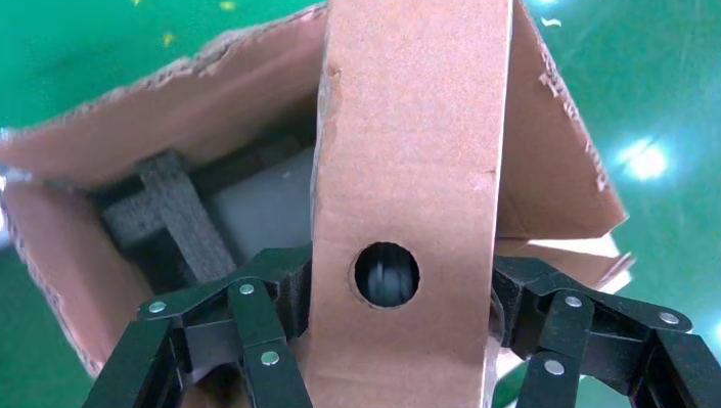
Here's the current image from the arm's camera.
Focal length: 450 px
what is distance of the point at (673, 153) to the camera Depth: 19.8 inches.
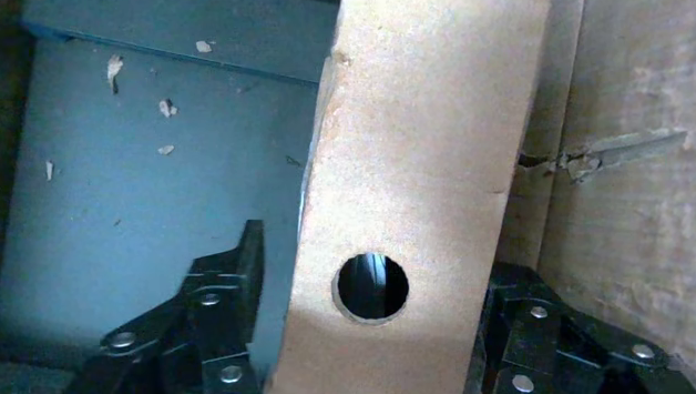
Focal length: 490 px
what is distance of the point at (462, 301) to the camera Depth: 4.7 inches.
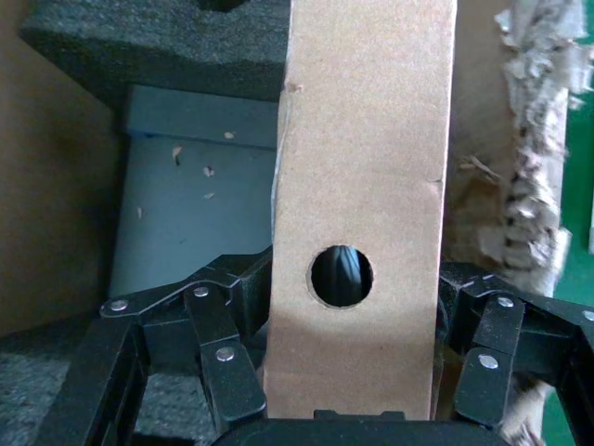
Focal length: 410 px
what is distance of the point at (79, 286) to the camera Depth: 14.3 inches.
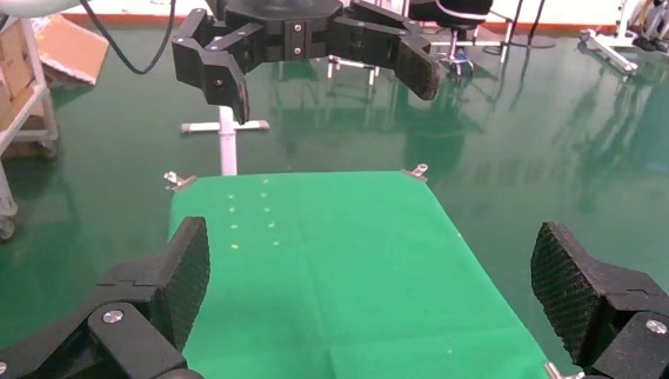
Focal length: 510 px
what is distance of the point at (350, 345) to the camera Depth: 30.4 inches.
